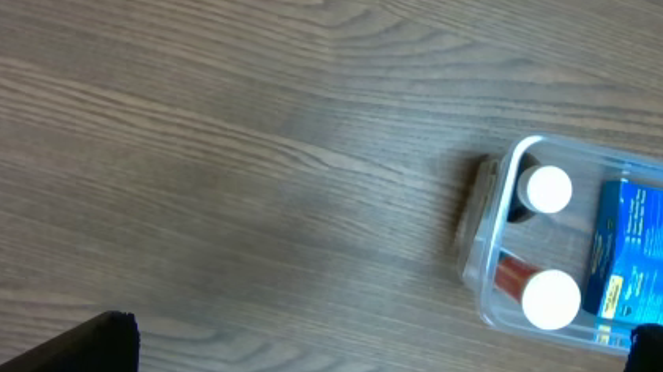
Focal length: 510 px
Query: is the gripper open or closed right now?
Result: The gripper is open, with its two dark fingertips wide apart at the bottom corners.
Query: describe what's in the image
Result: A clear plastic bin holding two white-capped bottles and a blue box sits at the right on a brown wood-grain surface, with dark gripper tips at the bottom corners.
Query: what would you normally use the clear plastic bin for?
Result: It's normally used for holding and organizing small items.
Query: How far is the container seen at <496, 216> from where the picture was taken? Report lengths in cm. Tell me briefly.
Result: 32.3 cm from the camera.
